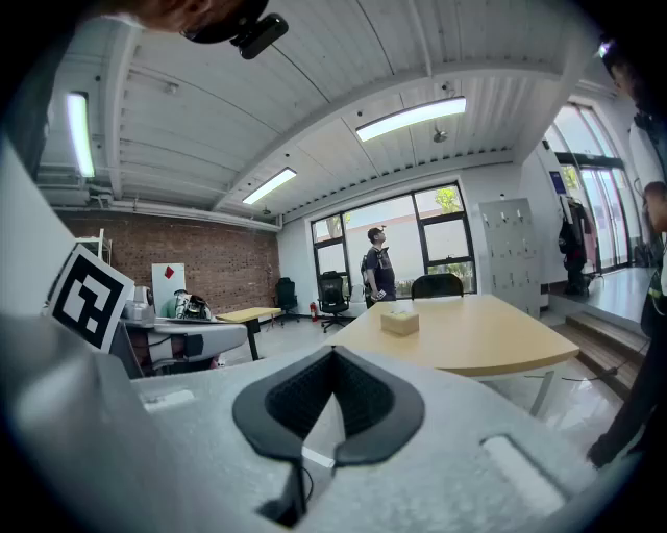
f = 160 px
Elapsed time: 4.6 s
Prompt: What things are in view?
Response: Tables, office chairs, people, windows, ceiling lights, gripper

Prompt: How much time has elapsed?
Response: The elapsed time is 4.6 s.

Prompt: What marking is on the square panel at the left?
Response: It has a black and white blocky pattern, like a fiducial marker.

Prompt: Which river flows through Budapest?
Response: The Danube flows through Budapest.

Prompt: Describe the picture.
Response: A fisheye view past a dark gripper shows a bright room with a light wooden table, office chairs, large windows and a few people.

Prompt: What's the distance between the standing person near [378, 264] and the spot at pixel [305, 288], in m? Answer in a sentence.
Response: The actual distance between the standing person near [378, 264] and the spot at pixel [305, 288] is close to 2.22 metres.

